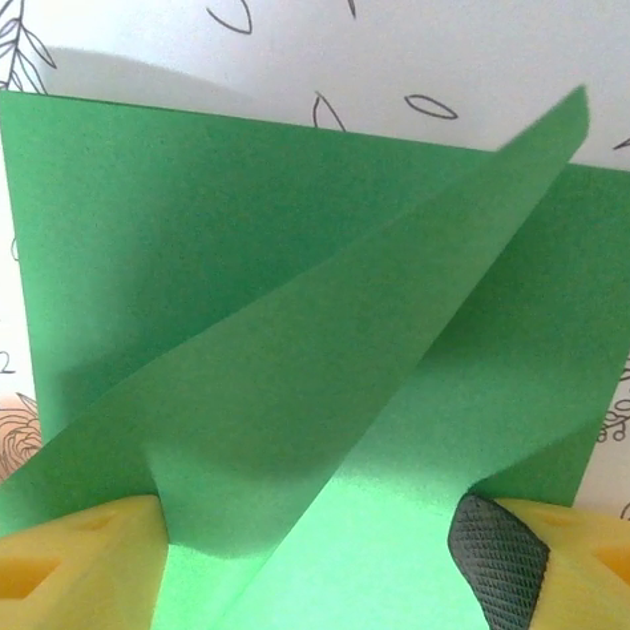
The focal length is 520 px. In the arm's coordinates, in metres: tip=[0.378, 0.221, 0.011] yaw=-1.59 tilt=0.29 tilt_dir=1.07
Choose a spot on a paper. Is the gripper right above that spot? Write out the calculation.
Paper: at (291, 266)
Spot straight below the gripper: (328, 515)
Error right in the picture ~ -0.005 m
Error up in the picture ~ 0.046 m
Picture right, in the arm's axes = (cos(yaw), sin(yaw)) = (cos(-1.59), sin(-1.59)) = (-0.019, -1.000)
Picture up, in the arm's axes = (-sin(yaw), cos(yaw)) = (1.000, -0.019)
Move = error right * picture right + error up * picture up = -0.005 * (-0.019, -1.000) + 0.046 * (1.000, -0.019) = (0.046, 0.004) m
Target = tip + move = (0.378, 0.221) + (0.046, 0.004) = (0.424, 0.225) m
Length of the move = sqrt(0.046**2 + 0.004**2) = 0.046 m
Lined up (within 0.02 m)? 0.046 >= 0.02, so no
